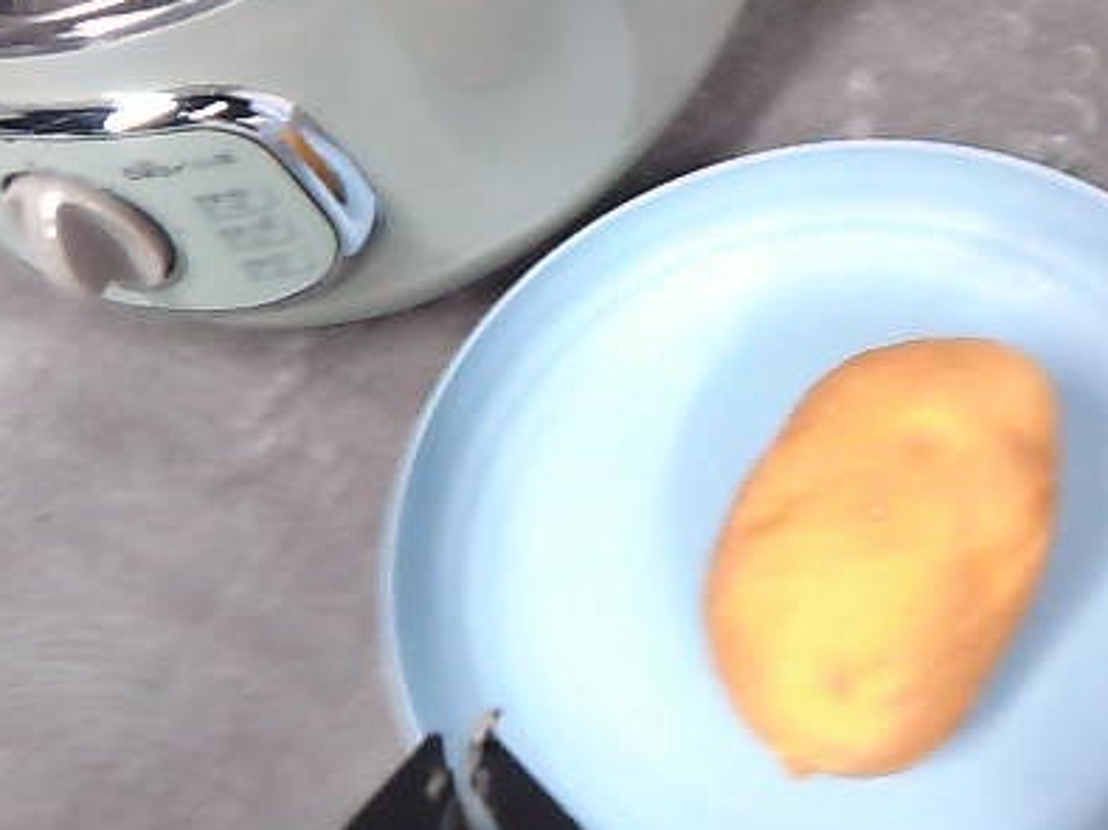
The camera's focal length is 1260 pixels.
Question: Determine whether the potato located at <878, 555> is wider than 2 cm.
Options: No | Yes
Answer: Yes

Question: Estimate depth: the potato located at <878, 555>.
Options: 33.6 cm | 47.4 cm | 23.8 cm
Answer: 23.8 cm

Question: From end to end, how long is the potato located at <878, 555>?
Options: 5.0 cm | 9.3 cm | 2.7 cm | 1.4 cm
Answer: 9.3 cm

